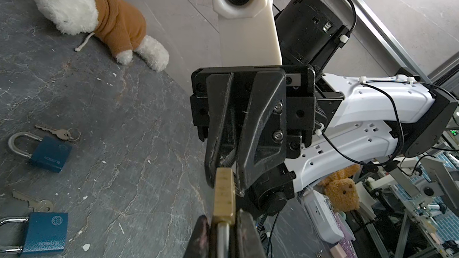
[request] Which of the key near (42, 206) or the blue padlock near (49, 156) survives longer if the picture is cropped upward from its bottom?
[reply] The blue padlock.
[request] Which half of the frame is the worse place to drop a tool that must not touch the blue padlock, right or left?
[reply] Left.
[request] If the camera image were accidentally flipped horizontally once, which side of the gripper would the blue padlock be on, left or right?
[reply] Right.
